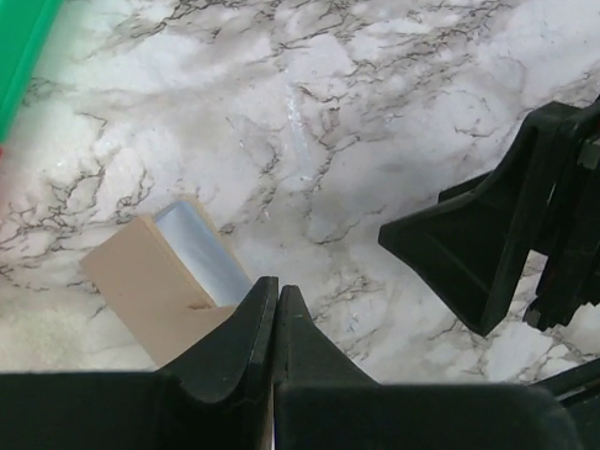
Question: Q: distance between the surface at (500, 40) and the surface at (67, 104)?
Answer: 11.2 in

Question: The surface at (593, 344) nearer to the lens than the surface at (67, 104)? (yes/no)
Answer: no

Question: What's the camera depth reading for the surface at (500, 40)?
Answer: 13.2 in

